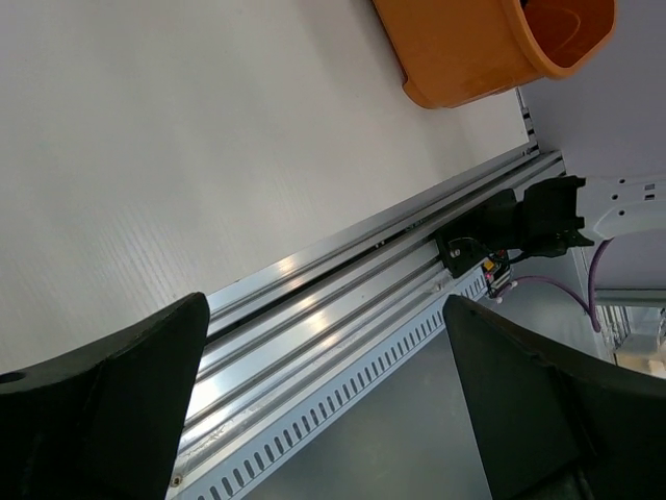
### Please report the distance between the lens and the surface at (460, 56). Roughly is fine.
Estimated at 43 cm.

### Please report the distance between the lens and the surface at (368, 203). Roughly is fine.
Estimated at 46 cm.

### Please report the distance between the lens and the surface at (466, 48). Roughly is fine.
Estimated at 42 cm.

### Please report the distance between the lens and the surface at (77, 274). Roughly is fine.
Estimated at 29 cm.

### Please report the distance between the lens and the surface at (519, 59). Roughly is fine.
Estimated at 39 cm.

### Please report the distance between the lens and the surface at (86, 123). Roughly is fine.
Estimated at 30 cm.

